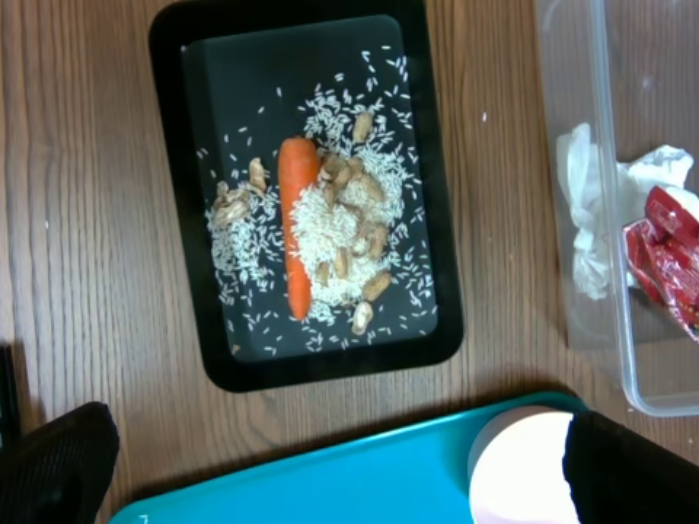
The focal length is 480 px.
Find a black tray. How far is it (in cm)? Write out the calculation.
Pixel: (190, 22)
Endpoints: (177, 201), (441, 165)
Apparent span = sqrt((441 - 177)**2 + (201 - 165)**2) = 266 px
Real span ~ 20.1 cm
Distance from the camera = focal length * real span / apparent span = 480 * 20.1 / 266 = 36.3 cm
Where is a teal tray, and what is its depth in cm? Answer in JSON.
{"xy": [388, 478], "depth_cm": 38.1}
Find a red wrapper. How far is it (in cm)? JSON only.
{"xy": [685, 275], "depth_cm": 30.2}
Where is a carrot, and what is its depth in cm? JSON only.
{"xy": [300, 166], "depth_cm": 33.0}
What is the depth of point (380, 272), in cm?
36.3
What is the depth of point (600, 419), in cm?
8.7
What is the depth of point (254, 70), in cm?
35.0
